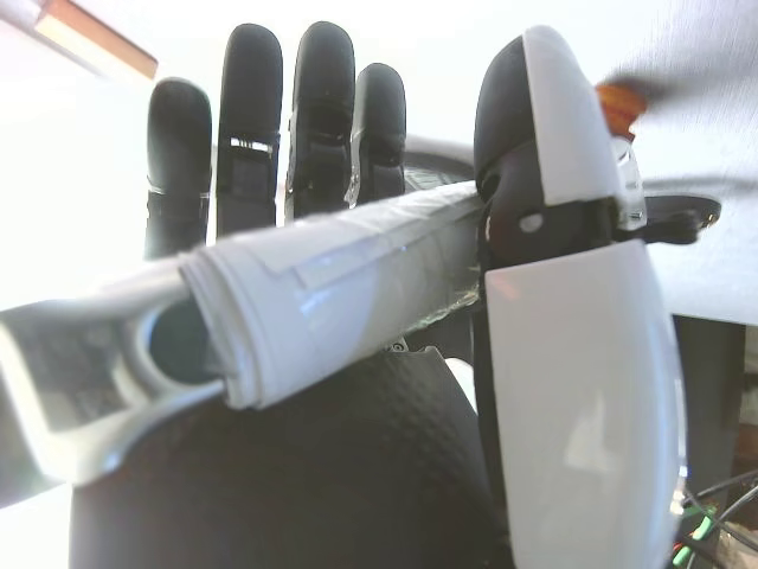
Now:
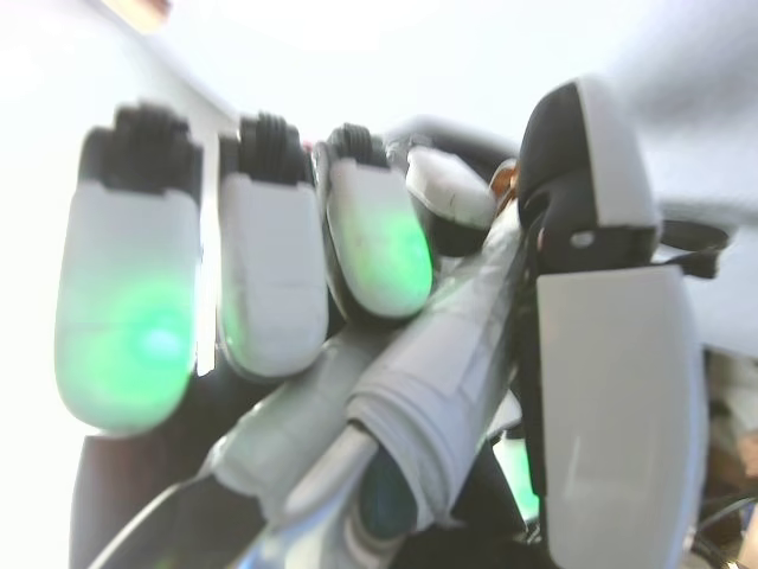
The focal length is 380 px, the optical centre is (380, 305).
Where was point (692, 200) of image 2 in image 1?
[674, 177]
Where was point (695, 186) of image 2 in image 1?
[673, 163]
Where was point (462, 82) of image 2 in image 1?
[426, 96]
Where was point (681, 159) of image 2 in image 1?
[652, 138]
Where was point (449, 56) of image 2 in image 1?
[408, 74]
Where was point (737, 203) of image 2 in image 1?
[719, 173]
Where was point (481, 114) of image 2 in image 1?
[451, 122]
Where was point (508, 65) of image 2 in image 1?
[464, 74]
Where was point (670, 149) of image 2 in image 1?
[638, 131]
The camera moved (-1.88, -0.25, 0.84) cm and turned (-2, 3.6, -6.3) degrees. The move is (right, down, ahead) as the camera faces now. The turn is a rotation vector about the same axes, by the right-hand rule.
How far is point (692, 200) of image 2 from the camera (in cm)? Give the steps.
Match in image 1: (674, 177)
Lens distortion: too large to triangulate
Depth ≈ 23.0 cm
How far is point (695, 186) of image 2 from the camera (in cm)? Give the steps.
Match in image 1: (673, 163)
Lens distortion: too large to triangulate
Depth ≈ 21.6 cm
